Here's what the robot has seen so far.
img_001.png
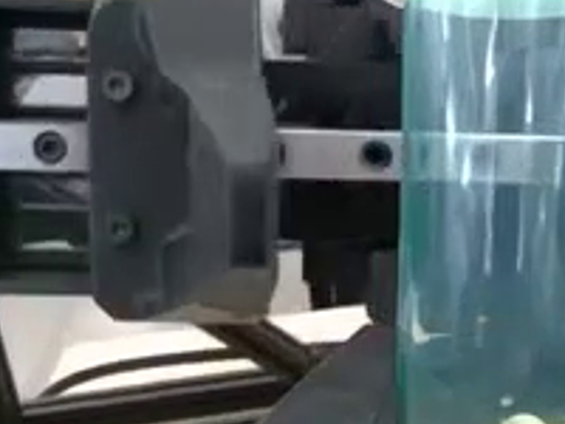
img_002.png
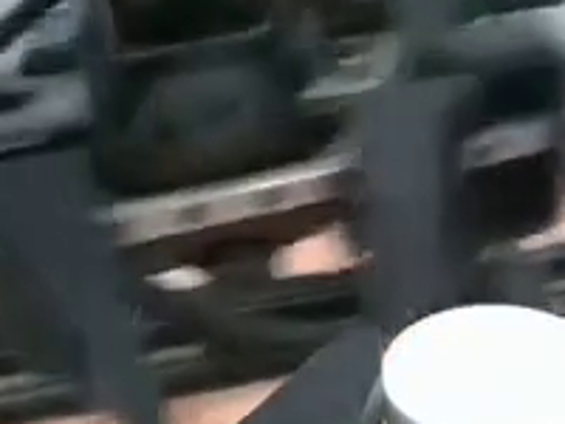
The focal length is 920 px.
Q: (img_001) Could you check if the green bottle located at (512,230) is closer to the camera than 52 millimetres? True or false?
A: false
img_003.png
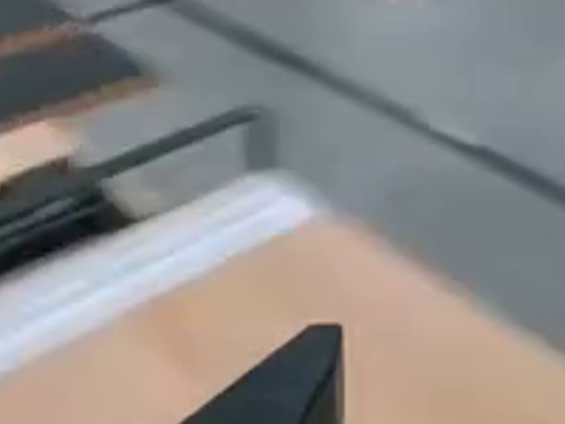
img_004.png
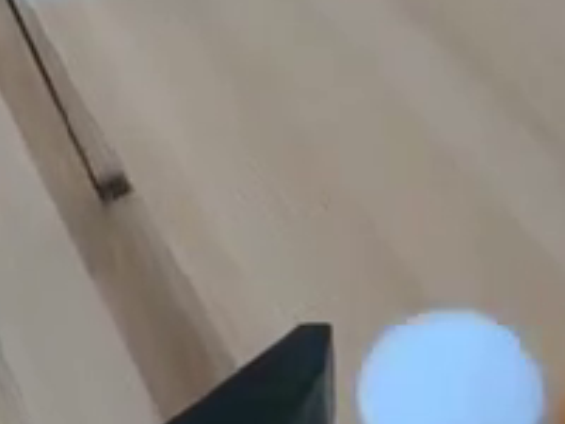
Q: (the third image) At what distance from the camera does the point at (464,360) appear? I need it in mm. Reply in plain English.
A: The range from the camera to the point at (464,360) is 327 millimetres.
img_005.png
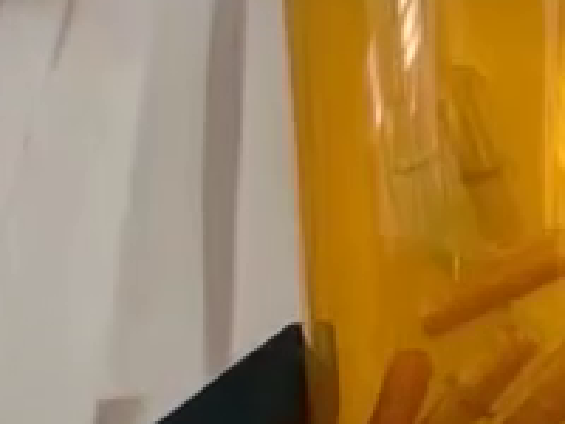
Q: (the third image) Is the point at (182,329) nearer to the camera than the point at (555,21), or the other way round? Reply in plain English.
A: Between the point at (555,21) and the point at (182,329), the lens is nearest to the point at (182,329).
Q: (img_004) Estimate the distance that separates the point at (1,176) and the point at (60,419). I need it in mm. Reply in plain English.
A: As the crow flies, the point at (1,176) to the point at (60,419) is 135 millimetres.
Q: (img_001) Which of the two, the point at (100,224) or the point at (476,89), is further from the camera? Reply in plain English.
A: Of the point at (100,224) and the point at (476,89), the more remote from the camera is the point at (100,224).
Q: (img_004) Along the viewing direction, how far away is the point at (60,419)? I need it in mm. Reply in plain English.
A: Measured from the camera, the point at (60,419) is 367 millimetres away.
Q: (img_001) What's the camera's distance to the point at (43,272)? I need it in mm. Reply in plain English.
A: Seen from the camera, the point at (43,272) lies at a depth of 186 millimetres.
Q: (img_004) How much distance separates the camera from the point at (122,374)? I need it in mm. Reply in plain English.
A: The point at (122,374) appears at a camera distance of 375 millimetres.
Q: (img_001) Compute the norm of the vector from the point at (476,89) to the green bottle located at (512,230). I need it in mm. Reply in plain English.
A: From the point at (476,89) to the green bottle located at (512,230) it is 14 millimetres.
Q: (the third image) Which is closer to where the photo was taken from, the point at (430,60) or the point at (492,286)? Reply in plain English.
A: Of the point at (430,60) and the point at (492,286), the one in front from the camera's view is the point at (492,286).
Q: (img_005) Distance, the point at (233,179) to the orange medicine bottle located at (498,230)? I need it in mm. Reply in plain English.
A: The straight-line distance between the point at (233,179) and the orange medicine bottle located at (498,230) is 296 millimetres.
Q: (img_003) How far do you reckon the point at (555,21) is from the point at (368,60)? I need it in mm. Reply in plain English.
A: A string stretched from the point at (555,21) to the point at (368,60) would measure 724 millimetres.
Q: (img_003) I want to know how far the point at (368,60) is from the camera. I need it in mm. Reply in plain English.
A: The depth of the point at (368,60) is 2862 millimetres.
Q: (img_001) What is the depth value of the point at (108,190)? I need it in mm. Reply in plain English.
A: The z-distance from the camera to the point at (108,190) is 161 millimetres.
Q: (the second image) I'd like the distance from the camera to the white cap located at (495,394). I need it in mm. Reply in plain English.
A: The white cap located at (495,394) has a depth from the camera of 94 millimetres.
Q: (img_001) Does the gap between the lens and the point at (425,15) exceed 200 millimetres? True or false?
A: false
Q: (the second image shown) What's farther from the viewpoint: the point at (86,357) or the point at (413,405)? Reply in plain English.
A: Checking the point at (86,357) against the point at (413,405), the farther from the camera turns out to be the point at (86,357).
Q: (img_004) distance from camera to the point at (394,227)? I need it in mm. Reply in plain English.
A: The distance between the lens and the point at (394,227) is 218 millimetres.
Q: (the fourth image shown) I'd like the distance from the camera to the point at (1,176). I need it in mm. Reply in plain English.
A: In camera coordinates, the point at (1,176) has a depth of 449 millimetres.
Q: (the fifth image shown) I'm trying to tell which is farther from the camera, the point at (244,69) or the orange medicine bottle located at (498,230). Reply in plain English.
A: As for the point at (244,69) and the orange medicine bottle located at (498,230), the farther away is the point at (244,69).
